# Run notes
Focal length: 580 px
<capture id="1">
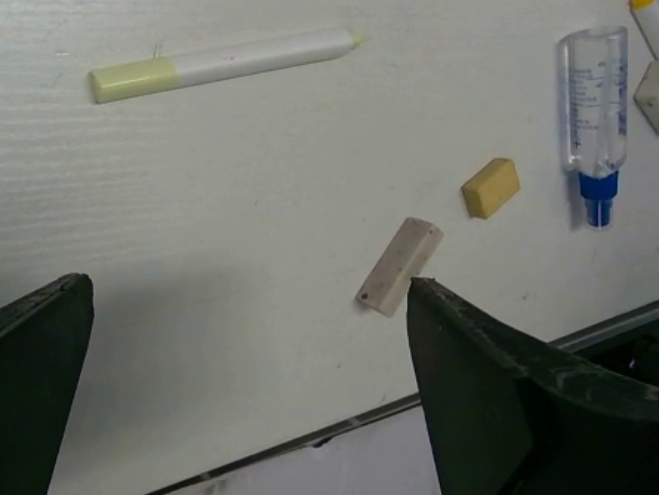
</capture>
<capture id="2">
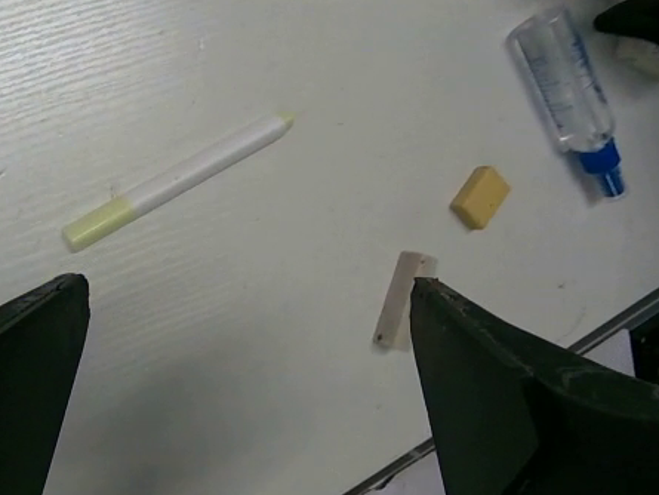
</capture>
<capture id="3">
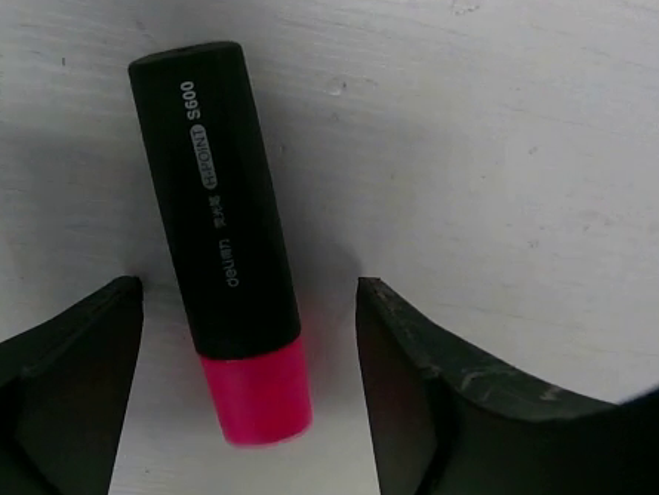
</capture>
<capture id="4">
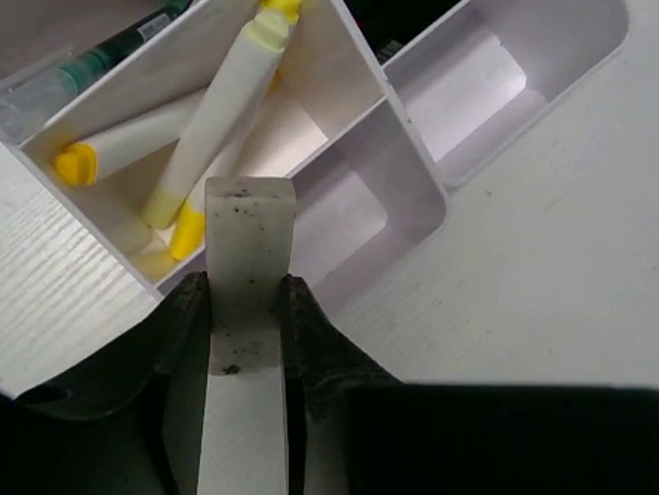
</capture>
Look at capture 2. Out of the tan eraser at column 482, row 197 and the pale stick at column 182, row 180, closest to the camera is the pale stick.
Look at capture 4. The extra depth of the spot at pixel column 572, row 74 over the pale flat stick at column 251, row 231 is 11.0 cm.
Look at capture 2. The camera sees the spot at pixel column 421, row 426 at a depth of 35.9 cm.
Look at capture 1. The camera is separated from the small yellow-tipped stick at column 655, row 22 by 40.6 cm.
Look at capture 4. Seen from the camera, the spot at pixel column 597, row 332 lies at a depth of 29.4 cm.
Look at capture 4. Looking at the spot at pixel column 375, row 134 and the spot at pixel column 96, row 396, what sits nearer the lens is the spot at pixel column 96, row 396.
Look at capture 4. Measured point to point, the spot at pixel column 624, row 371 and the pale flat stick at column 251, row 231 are 23.7 cm apart.
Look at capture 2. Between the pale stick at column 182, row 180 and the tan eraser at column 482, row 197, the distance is 17.9 cm.
